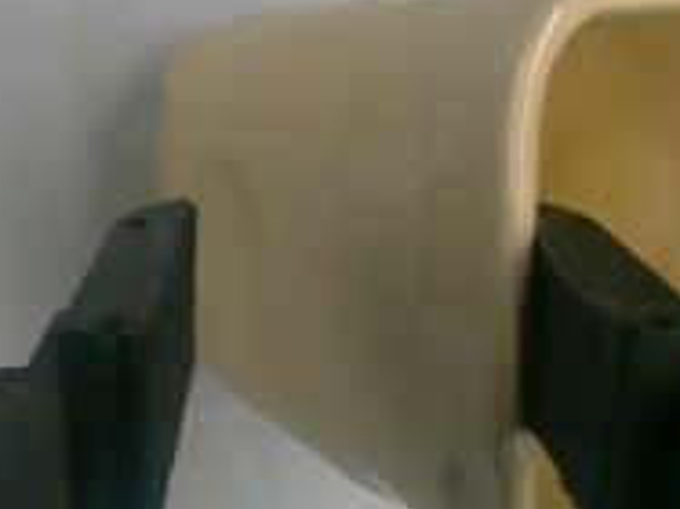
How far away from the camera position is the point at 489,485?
3.47 inches

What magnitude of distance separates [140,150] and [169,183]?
0.01 meters

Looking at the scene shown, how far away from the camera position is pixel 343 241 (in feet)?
0.34

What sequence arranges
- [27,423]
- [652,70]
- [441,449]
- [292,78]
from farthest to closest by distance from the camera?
1. [652,70]
2. [292,78]
3. [441,449]
4. [27,423]

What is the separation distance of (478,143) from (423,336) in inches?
0.93

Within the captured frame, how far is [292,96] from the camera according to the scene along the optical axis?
0.377ft

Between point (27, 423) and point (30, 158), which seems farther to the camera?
point (30, 158)

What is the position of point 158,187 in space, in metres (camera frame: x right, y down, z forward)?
(-0.042, -0.016, 0.179)

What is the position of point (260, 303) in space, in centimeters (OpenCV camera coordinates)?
(-1.4, 0.8, 13.8)

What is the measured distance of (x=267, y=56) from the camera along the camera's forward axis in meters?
0.13

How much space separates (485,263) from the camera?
0.273ft

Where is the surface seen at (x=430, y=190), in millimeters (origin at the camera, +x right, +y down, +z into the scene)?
(10, -7, 87)

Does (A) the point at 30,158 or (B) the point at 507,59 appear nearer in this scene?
(B) the point at 507,59

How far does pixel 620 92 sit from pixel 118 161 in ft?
0.35

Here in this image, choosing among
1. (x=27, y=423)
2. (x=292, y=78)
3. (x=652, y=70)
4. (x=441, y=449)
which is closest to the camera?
(x=27, y=423)

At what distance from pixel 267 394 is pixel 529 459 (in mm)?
68

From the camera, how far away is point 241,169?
0.449 feet

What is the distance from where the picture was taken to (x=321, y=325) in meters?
0.11

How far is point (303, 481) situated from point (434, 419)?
137mm

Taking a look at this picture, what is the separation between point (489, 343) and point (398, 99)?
29 mm

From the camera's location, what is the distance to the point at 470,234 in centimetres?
8.4

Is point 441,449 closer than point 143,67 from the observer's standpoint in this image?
Yes

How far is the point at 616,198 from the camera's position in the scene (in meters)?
0.17
